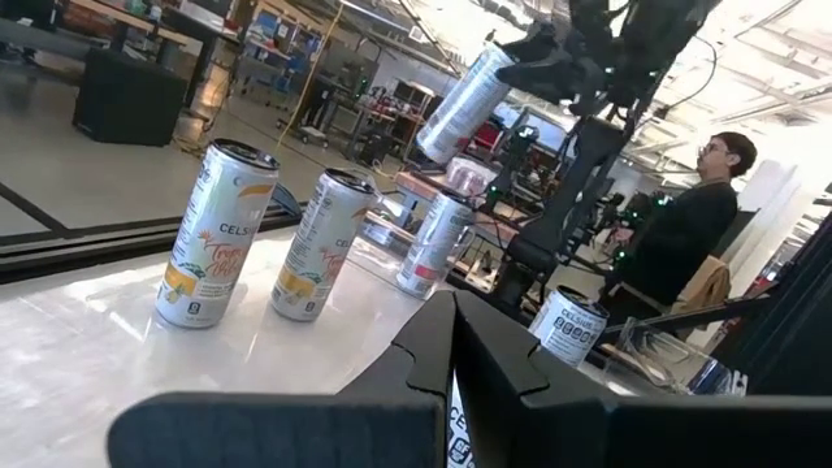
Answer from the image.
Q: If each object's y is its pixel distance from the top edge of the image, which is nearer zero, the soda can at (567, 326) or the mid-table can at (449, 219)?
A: The mid-table can
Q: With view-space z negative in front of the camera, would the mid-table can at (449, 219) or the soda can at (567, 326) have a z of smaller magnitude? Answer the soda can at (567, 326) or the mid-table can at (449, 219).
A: The soda can
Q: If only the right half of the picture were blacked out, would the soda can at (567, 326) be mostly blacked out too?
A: Yes
